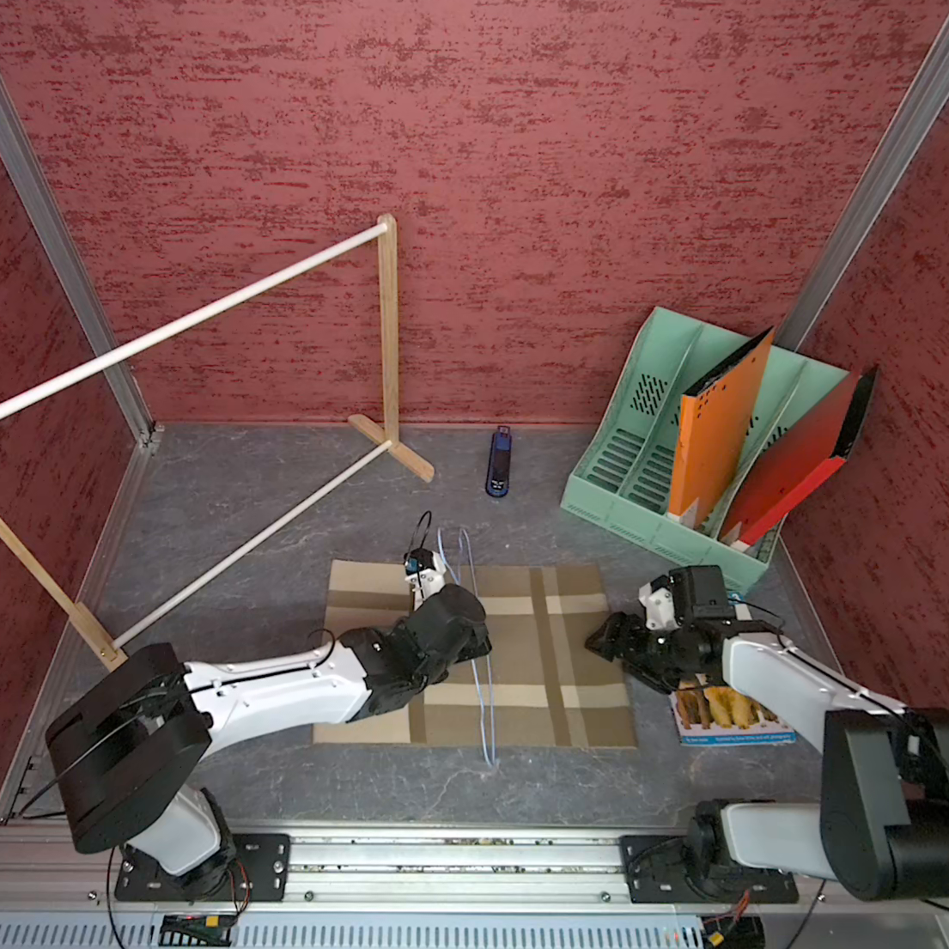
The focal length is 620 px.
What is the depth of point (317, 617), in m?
0.960
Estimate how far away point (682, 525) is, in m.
0.990
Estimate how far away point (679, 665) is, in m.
0.762
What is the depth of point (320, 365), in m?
1.153
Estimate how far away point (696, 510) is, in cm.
102.0
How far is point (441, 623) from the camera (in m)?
0.627
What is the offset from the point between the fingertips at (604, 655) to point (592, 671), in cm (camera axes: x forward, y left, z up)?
-2.2, 2.4, -1.6
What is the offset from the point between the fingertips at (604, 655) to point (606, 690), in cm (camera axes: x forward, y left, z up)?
-2.6, 0.4, -4.3
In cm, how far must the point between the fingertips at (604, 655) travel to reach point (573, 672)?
5.3
